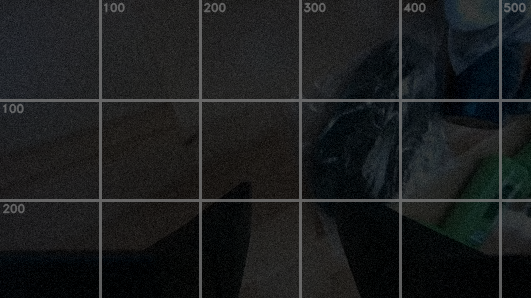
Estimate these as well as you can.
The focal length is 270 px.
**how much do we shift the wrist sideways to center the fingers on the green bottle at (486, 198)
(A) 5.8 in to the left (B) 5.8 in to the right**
B

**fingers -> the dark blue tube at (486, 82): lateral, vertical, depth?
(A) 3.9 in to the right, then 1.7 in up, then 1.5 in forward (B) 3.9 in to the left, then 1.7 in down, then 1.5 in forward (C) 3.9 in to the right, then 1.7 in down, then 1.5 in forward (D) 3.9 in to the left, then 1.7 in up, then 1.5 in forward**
A

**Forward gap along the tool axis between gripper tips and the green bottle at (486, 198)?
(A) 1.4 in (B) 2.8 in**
B

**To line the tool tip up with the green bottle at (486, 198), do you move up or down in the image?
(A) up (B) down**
B

